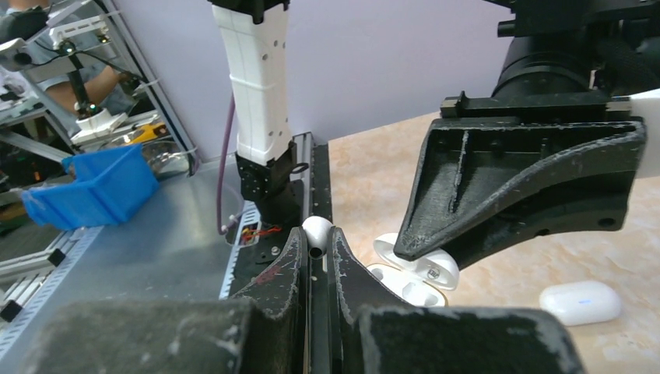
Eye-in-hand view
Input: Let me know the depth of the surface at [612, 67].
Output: Around 208 mm
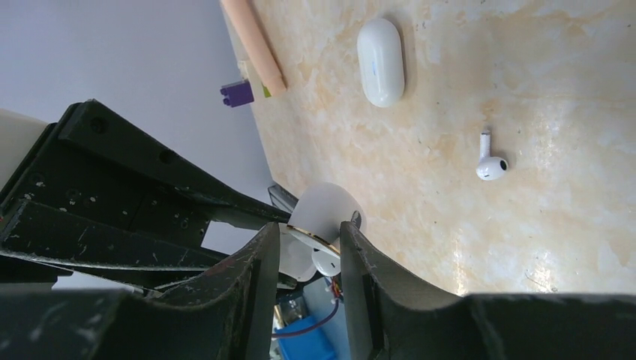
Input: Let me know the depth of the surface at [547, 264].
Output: Around 204 mm
